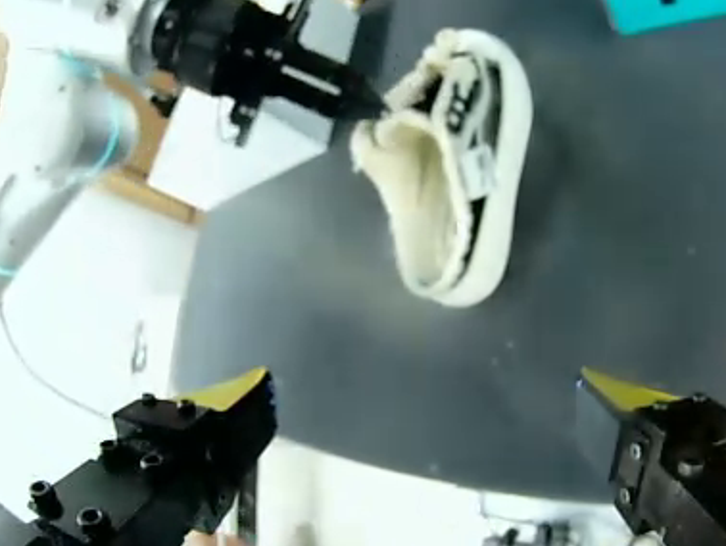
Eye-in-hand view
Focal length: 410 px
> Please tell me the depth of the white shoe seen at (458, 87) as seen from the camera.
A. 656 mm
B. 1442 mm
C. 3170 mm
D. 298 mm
D
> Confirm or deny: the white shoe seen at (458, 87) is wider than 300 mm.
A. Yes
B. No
B
